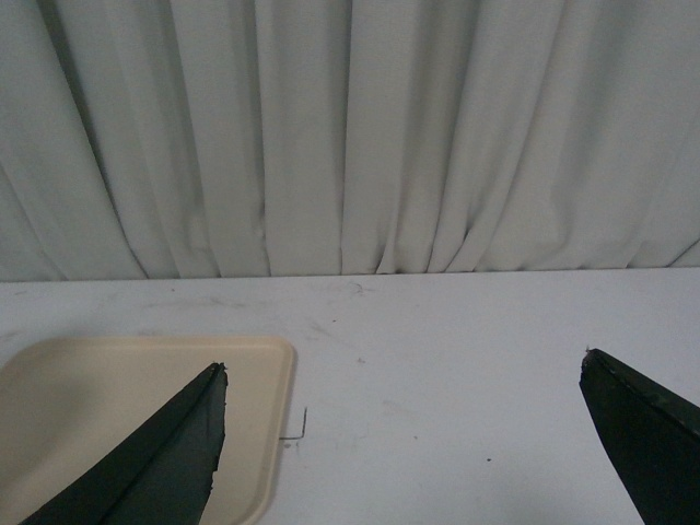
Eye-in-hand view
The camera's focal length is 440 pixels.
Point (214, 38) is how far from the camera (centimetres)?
42.9
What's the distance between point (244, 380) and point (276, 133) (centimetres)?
27.3
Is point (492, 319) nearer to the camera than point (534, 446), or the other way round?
point (534, 446)
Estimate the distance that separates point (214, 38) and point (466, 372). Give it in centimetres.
43.1
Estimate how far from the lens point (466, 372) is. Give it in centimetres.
47.0
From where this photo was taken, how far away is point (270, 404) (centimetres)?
43.0
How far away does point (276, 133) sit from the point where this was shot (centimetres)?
49.1
